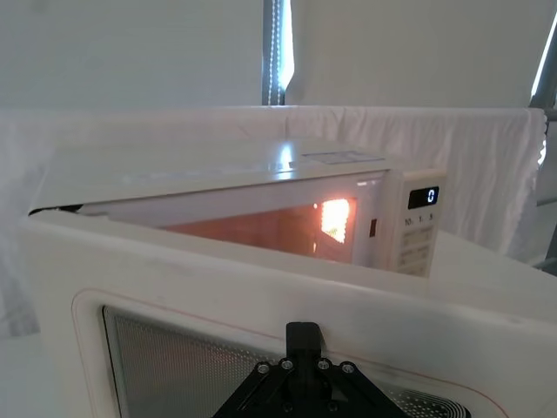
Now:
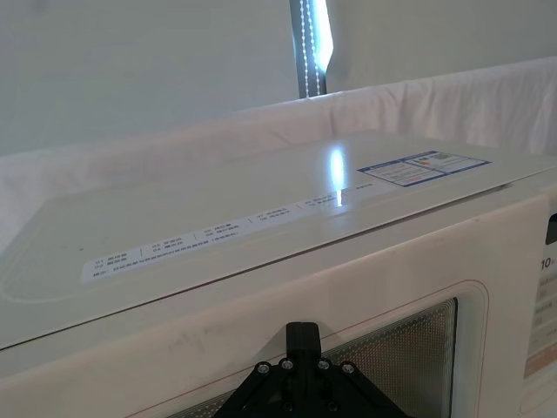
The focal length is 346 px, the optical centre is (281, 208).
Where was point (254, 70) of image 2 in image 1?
[227, 77]
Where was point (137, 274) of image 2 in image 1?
[161, 182]
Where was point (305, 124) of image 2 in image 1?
[265, 125]
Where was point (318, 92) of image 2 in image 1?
[278, 104]
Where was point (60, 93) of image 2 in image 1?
[56, 67]
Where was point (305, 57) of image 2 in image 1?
[270, 75]
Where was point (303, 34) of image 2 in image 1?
[271, 56]
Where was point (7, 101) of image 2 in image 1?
[6, 65]
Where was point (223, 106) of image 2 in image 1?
[196, 103]
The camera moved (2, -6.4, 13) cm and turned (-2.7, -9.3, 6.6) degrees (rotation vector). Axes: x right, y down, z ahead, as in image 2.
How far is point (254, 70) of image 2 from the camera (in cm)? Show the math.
Same point in image 1: (227, 77)
Lens distortion: small
Without the rotation = (227, 77) rotated by (2.7, 9.3, -6.6) degrees = (267, 64)
Disparity in x = 267 − 254 = 13 px
Pixels from centre = 267 − 281 = -14 px
Depth = (focal length × move right − pixels from centre × move ahead) / disparity = (346 × 2 − (-14) × 13) / 13 = (692 − (-182)) / 13 = 874 / 13 = 67.2 cm
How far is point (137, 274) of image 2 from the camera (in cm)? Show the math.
Same point in image 1: (161, 182)
Lens distortion: small
Without the rotation = (161, 182) rotated by (2.7, 9.3, -6.6) degrees = (218, 177)
Disparity in y = 177 − 274 = -97 px
Pixels from centre = 177 − 208 = -31 px
Depth = (focal length × move down − pixels from centre × move ahead) / disparity = (346 × (-6.4) − (-31) × 13) / (-97) = (-2214.4 − (-403)) / (-97) = -1811.4 / (-97) = 18.7 cm
